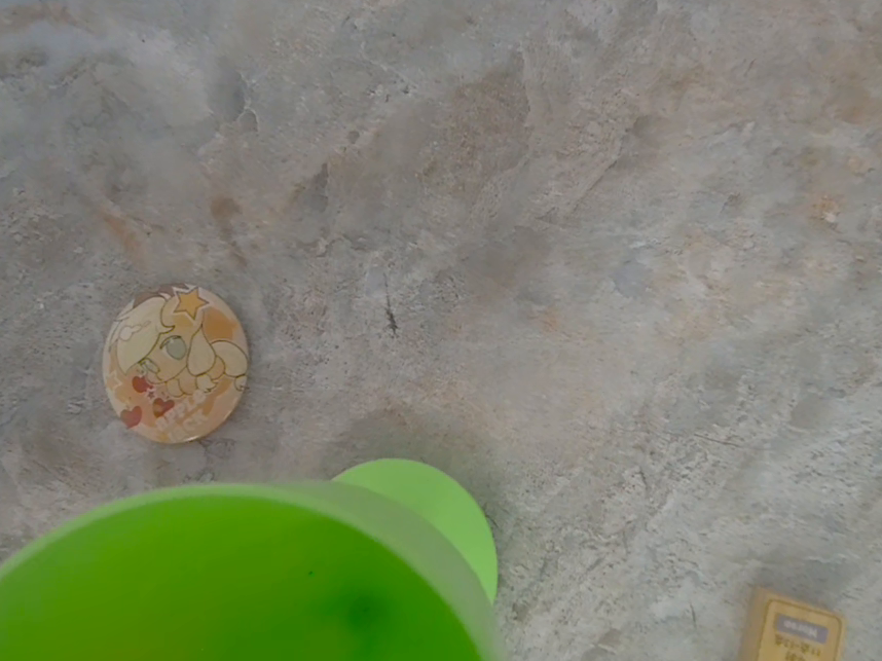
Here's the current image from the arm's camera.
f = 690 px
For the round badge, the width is 5.7 cm.
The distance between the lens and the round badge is 26.7 cm.
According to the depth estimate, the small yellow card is 23.9 cm from the camera.
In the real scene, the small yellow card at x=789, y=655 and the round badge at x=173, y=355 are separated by 24.8 cm, point to point.
